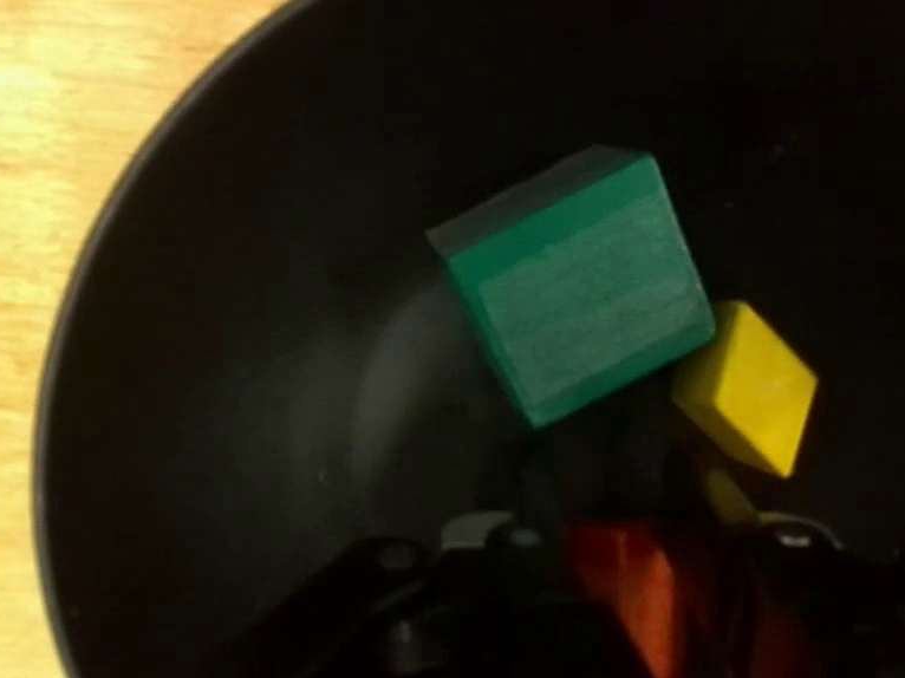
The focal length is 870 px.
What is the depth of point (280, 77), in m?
0.126
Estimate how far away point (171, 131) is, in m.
0.119
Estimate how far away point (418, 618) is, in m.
0.115
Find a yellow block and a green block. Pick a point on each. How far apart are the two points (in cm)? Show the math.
Yellow block: pixel (766, 391), depth ≈ 16.6 cm
Green block: pixel (590, 312), depth ≈ 15.2 cm
Gap across the image ≈ 3.8 cm
Depth gap = 16.6 − 15.2 = 1.4 cm
Straight-line distance = √(gap across the image² + depth gap²) = √(3.8² + 1.4²) = 4.0 cm
